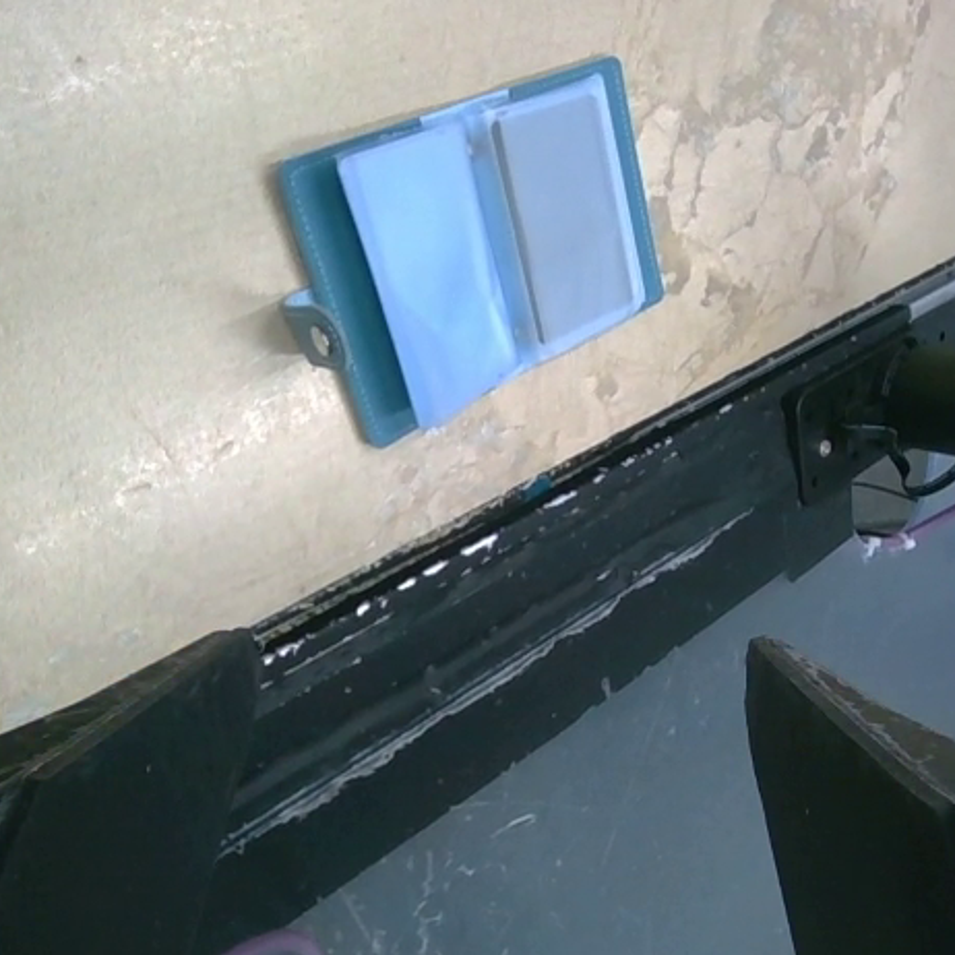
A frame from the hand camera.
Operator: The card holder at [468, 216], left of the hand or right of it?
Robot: Left, I think.
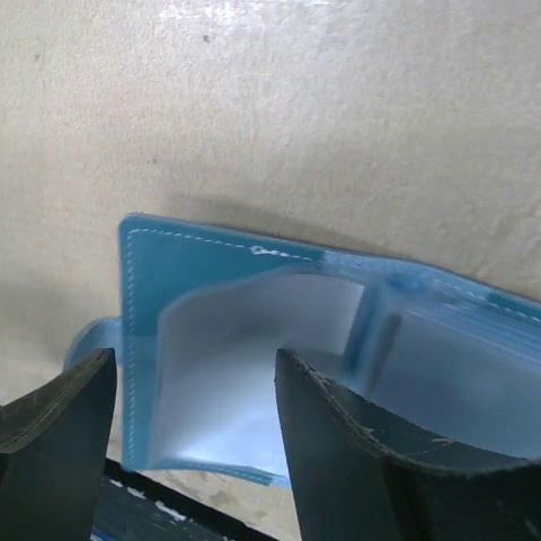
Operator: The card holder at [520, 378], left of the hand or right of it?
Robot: Right, I think.
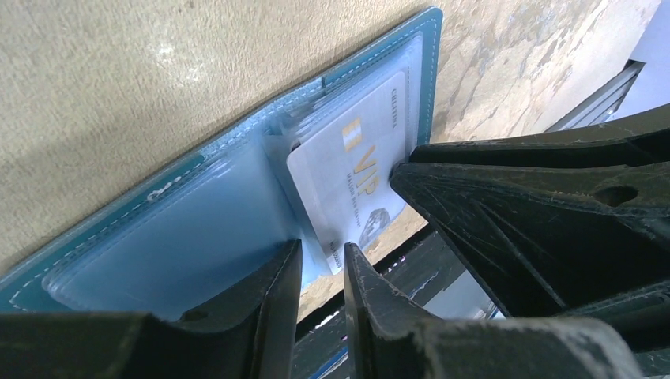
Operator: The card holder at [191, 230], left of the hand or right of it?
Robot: Left, I think.
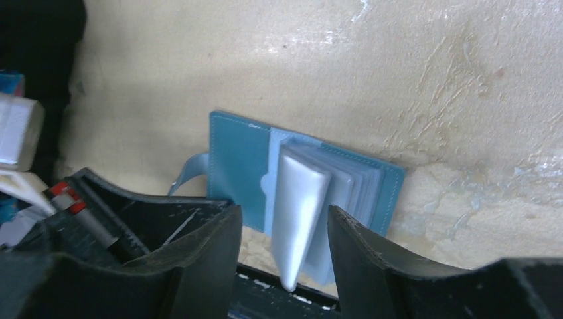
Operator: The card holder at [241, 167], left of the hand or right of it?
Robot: Left, I think.
